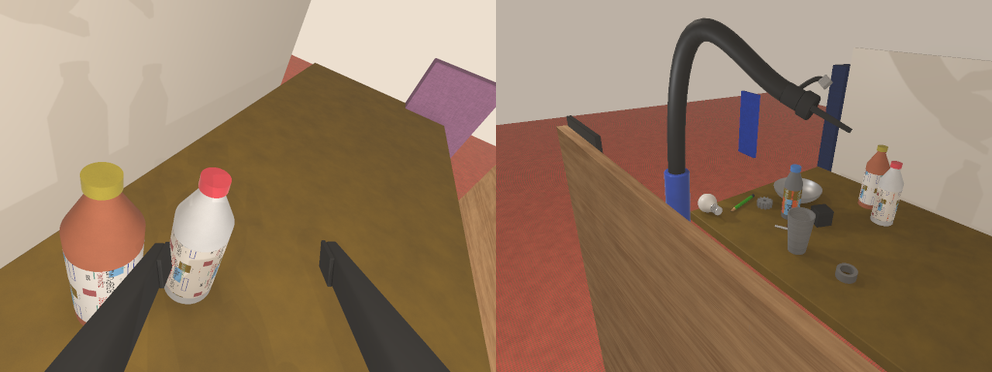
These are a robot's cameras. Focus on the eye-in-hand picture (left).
greater camera distance (the bottle at 200,237, the spot at 133,90) ... The spot at 133,90
depth to the spot at 300,144 ... 0.762 meters
the spot at 193,238–the bottle at 200,237 distance ... 0.007 meters
depth of the spot at 129,220 ... 0.251 meters
estimated 3D distance, the spot at 361,251 to the spot at 315,188 ... 0.163 meters
camera range to the spot at 240,80 ... 1.020 meters
